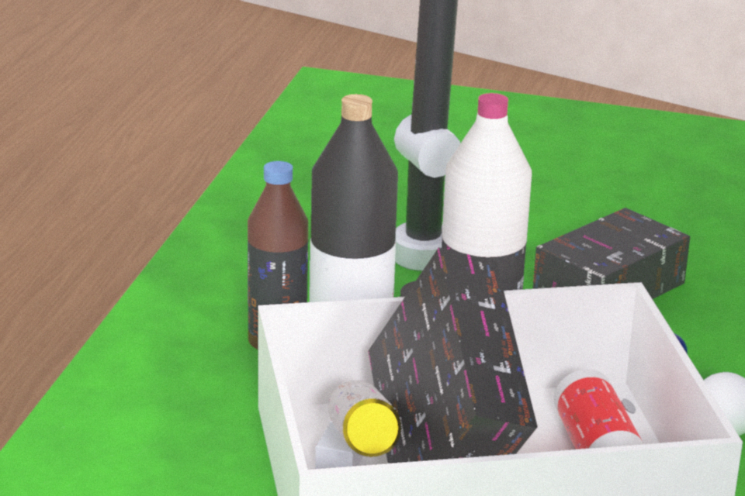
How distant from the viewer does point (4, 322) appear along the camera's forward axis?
3.471 meters

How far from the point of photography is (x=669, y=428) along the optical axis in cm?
180.6

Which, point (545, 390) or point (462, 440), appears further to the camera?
point (545, 390)

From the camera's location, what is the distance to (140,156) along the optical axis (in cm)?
415.4

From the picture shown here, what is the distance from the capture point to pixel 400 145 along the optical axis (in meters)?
2.117

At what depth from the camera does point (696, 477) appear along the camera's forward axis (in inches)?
64.62

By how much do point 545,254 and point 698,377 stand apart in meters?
0.381

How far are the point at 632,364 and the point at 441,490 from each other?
1.283ft

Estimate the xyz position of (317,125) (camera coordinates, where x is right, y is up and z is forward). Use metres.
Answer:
(-0.076, 0.171, 2.527)

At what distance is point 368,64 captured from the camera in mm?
4694

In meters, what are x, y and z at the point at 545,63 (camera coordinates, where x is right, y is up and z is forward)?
(0.444, 0.474, 4.667)

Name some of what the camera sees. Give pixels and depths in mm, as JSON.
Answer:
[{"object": "box", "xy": [454, 365], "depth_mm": 1636}, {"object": "can", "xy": [365, 418], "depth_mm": 1619}]

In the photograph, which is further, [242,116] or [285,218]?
[242,116]

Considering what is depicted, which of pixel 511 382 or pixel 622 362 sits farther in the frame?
pixel 622 362

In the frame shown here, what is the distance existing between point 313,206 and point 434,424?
311 mm

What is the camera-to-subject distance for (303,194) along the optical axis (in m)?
2.329

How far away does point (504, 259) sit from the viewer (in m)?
1.866

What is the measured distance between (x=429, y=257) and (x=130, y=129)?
226.0cm
